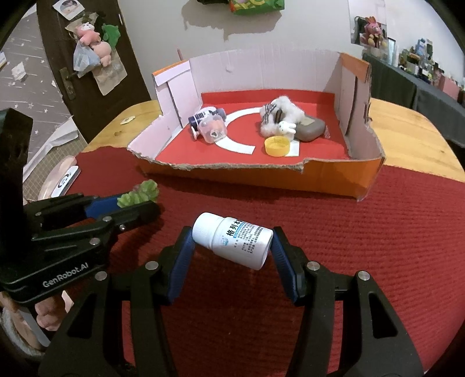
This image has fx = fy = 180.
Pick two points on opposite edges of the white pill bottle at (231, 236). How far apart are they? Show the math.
True span: about 2.5 cm
Edge pixels: (224, 258), (237, 219)
Apparent span = sqrt((237 - 224)^2 + (258 - 219)^2) = 41 px
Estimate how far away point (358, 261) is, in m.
0.110
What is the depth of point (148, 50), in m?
1.116
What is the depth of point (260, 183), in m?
0.167
